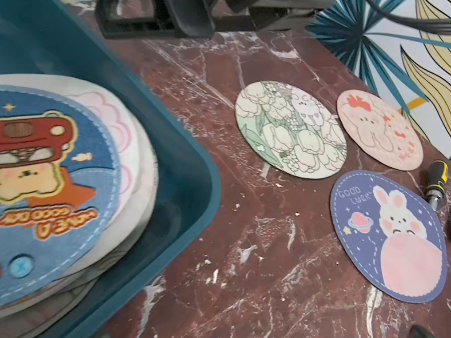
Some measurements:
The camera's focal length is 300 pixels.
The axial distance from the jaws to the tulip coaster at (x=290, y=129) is 14.0 in.
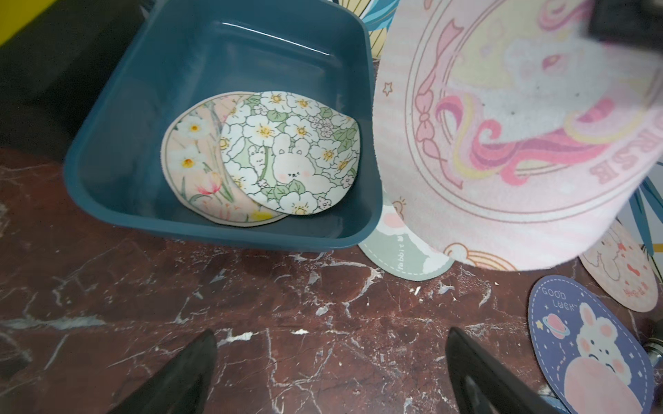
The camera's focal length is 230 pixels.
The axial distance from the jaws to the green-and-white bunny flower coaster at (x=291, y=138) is 9.3 in.
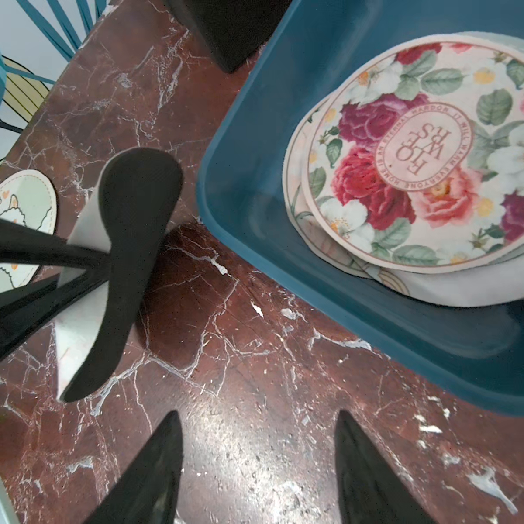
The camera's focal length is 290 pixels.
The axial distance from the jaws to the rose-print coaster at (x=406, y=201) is 5.6 in.
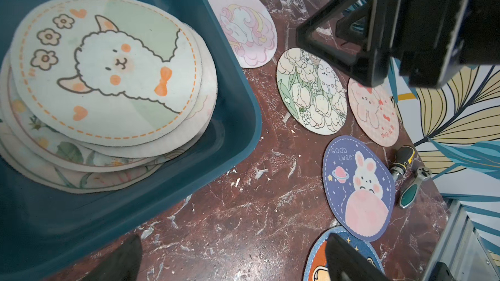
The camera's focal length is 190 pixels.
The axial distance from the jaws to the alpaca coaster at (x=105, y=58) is 5.9 in.
